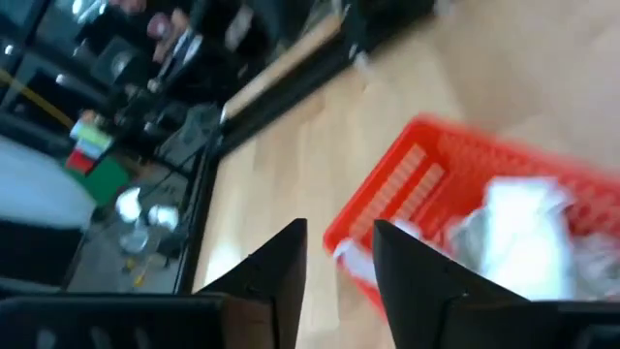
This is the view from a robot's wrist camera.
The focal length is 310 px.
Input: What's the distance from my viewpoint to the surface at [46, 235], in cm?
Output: It's roughly 358.7 centimeters from the lens.
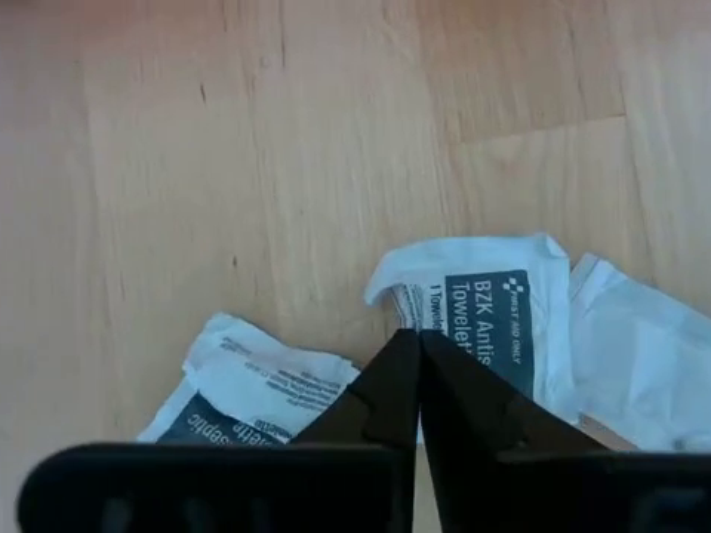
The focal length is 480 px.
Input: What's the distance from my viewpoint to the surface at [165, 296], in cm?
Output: It's roughly 13.6 centimeters from the lens.
